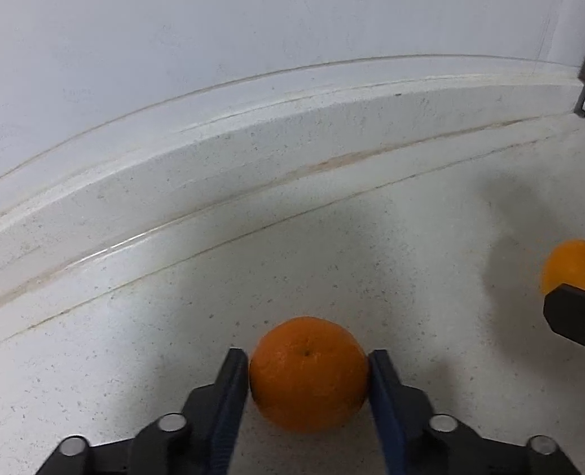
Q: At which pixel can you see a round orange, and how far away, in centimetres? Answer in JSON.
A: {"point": [309, 373], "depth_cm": 9}
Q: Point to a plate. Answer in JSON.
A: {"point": null}
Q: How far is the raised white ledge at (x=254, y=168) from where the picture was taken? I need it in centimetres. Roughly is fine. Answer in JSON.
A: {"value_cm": 19}
